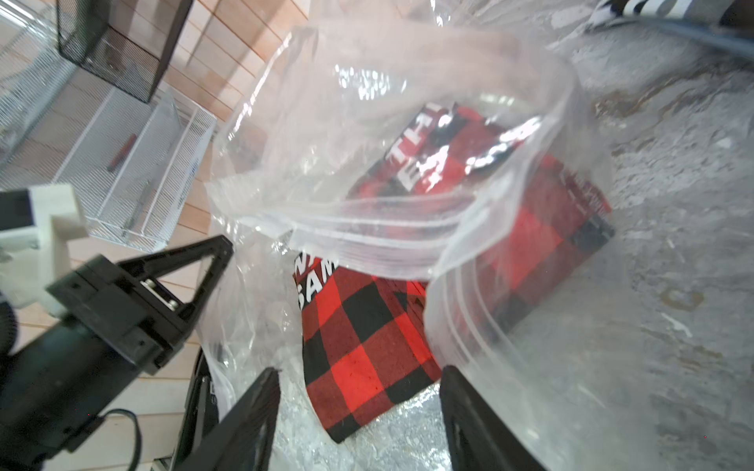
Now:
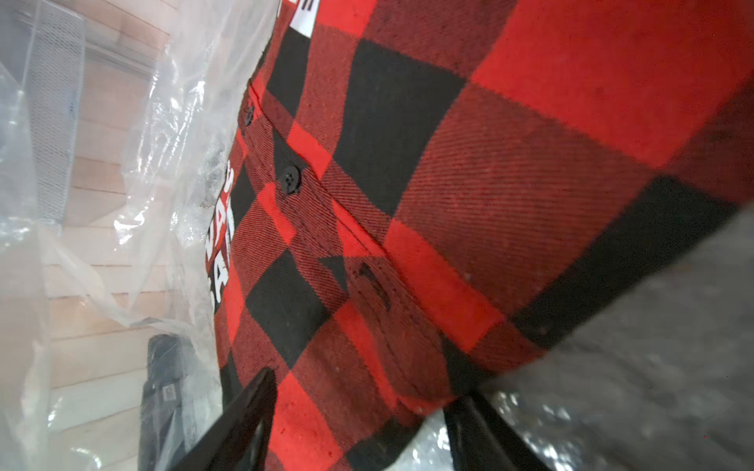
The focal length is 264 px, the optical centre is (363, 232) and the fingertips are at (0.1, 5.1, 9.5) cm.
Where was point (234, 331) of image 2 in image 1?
[325, 319]
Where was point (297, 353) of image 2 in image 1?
[369, 335]
